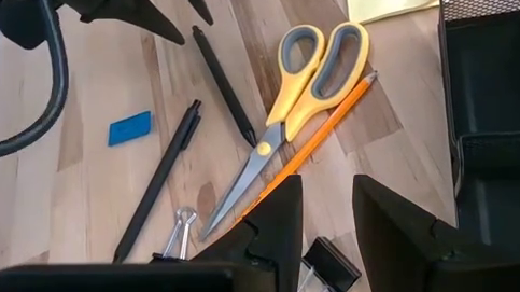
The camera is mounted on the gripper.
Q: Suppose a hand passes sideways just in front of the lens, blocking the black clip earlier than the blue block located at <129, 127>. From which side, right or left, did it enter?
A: right
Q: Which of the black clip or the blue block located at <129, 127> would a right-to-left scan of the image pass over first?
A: the black clip
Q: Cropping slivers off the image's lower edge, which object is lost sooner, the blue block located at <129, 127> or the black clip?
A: the black clip
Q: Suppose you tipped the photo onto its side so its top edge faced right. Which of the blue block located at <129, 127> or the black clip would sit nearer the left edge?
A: the black clip
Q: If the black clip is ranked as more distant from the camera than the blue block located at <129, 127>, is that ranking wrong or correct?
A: wrong
